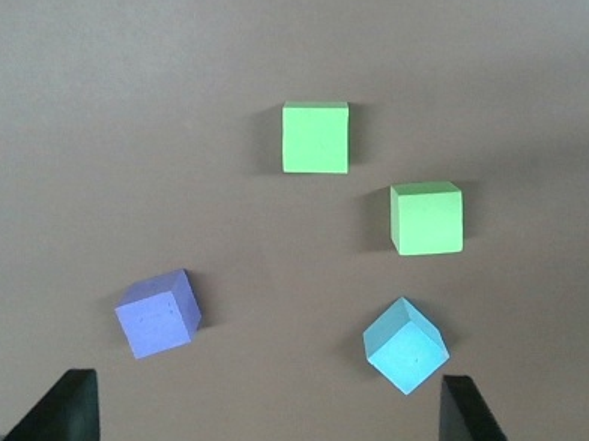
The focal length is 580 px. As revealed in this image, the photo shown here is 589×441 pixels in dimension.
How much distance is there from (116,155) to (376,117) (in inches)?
10.59

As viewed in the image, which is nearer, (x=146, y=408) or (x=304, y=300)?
(x=304, y=300)

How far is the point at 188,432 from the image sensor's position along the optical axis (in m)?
0.690

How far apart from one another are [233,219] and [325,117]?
0.521 feet

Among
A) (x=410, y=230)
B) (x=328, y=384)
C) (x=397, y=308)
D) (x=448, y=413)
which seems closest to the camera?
(x=448, y=413)

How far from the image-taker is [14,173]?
0.607 metres

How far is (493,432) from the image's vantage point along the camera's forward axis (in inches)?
4.81

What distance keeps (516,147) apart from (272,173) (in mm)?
251

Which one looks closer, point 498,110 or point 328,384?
point 498,110

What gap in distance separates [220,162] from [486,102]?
10.90 inches

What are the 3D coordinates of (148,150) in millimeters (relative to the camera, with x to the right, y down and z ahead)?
(-150, -72, 598)

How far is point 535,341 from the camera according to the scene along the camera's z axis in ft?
2.120

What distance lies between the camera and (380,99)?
578mm

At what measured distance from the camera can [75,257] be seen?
63.2cm

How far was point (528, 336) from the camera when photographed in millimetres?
645

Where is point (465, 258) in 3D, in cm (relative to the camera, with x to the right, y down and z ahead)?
(18.3, 4.0, 62.2)

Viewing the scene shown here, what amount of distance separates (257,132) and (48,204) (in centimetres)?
23.4

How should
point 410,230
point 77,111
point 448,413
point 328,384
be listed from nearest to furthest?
point 448,413, point 410,230, point 77,111, point 328,384

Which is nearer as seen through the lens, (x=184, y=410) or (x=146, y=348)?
(x=146, y=348)

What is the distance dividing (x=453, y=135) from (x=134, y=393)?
454 mm

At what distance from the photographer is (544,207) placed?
1.982 ft

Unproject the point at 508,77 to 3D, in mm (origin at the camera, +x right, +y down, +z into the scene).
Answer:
(214, -144, 568)

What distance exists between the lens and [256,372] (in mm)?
666
